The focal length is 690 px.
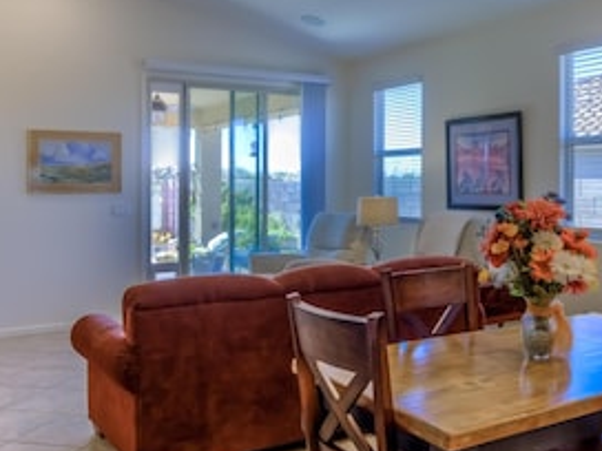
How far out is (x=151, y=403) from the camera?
3148mm

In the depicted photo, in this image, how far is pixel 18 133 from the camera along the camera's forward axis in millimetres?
6598

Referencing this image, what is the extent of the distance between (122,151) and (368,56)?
9.14ft

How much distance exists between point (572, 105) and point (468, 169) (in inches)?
48.8

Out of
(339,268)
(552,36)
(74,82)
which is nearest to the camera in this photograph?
(339,268)

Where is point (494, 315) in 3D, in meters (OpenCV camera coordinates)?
(1.23, 0.57, 4.25)

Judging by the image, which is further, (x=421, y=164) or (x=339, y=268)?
(x=421, y=164)

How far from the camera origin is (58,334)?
259 inches

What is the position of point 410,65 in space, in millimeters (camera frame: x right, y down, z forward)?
(1139, -1650, 6967)

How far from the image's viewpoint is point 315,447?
2020mm

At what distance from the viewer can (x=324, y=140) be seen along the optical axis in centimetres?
785

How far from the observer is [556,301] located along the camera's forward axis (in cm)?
222

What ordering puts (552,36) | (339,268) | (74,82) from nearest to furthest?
1. (339,268)
2. (552,36)
3. (74,82)

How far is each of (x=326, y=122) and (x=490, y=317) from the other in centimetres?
412

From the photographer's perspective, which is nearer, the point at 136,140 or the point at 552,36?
the point at 552,36

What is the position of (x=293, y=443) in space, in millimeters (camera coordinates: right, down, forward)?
(-21, 1081, 3511)

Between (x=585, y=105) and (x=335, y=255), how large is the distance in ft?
9.29

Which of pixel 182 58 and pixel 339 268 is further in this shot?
pixel 182 58

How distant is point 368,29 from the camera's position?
676 centimetres

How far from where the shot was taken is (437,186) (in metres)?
6.66

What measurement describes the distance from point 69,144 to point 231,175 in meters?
1.58

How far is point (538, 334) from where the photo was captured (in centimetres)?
212

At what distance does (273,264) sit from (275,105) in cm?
202
